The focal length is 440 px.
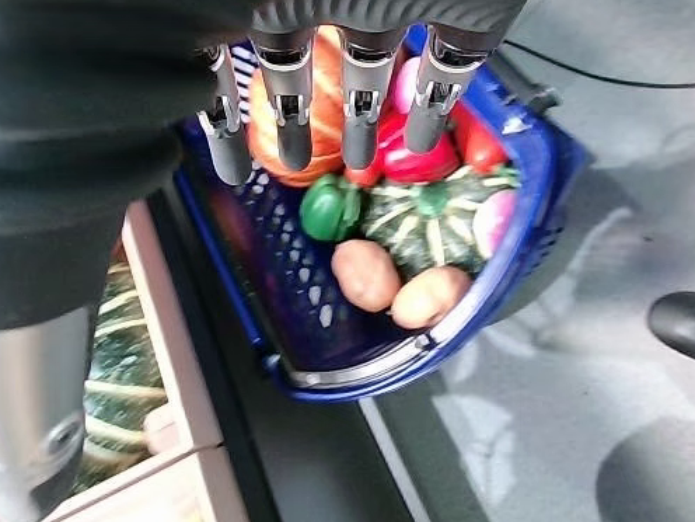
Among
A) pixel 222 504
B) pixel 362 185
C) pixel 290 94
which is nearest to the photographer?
pixel 290 94

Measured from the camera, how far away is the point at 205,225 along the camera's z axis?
483 mm

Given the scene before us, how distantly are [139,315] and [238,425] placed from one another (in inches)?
5.24

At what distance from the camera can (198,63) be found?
5.7 centimetres

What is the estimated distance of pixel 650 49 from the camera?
1.866ft

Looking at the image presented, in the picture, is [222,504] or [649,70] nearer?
[222,504]

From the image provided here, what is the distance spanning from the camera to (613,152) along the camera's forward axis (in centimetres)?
59.4

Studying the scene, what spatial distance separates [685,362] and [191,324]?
1.874 feet

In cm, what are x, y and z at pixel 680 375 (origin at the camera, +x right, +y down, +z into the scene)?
(40.1, 13.9, 55.3)

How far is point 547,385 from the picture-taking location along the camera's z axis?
2.089ft

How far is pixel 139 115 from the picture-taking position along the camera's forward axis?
0.049 metres

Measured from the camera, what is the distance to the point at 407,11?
85mm

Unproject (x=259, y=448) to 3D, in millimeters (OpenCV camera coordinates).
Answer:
(-79, 168, 392)

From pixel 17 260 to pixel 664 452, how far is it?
27.80 inches

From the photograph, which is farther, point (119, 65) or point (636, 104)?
point (636, 104)

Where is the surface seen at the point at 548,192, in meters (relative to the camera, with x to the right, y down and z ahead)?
(0.122, -0.041, 0.278)

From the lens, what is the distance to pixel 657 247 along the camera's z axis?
22.36 inches

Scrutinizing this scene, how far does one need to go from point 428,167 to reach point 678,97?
331 millimetres

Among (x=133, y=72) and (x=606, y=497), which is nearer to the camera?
(x=133, y=72)

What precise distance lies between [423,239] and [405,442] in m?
0.404

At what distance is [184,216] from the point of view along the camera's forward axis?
0.492 metres

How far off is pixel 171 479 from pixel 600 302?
550 millimetres

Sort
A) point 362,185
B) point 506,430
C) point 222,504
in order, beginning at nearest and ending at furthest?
point 222,504
point 362,185
point 506,430
